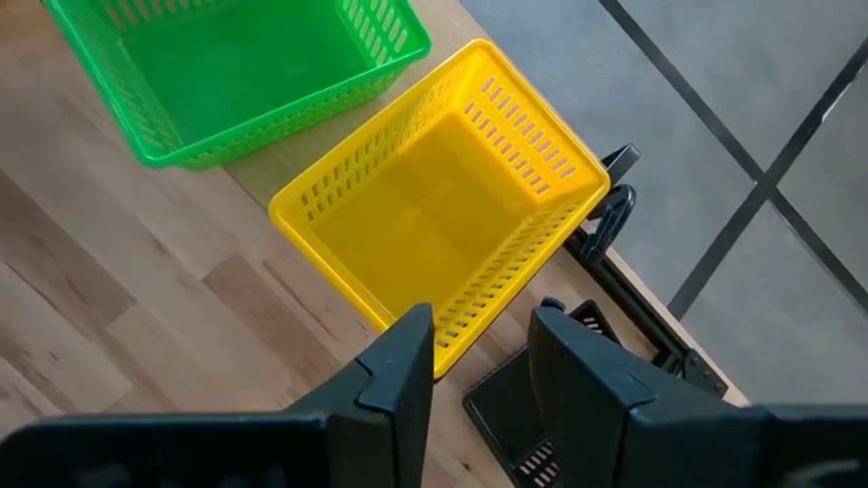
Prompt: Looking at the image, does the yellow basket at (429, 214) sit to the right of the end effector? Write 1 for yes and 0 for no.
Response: 0

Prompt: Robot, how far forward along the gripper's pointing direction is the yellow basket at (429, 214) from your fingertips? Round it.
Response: Projected onto the approach axis, the distance from the fingertips to the yellow basket at (429, 214) comes to 17 cm.

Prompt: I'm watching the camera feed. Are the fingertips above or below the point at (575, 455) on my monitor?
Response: The fingertips appear above the point at (575, 455) in the photo.

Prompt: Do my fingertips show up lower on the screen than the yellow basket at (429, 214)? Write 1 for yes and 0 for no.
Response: 1.

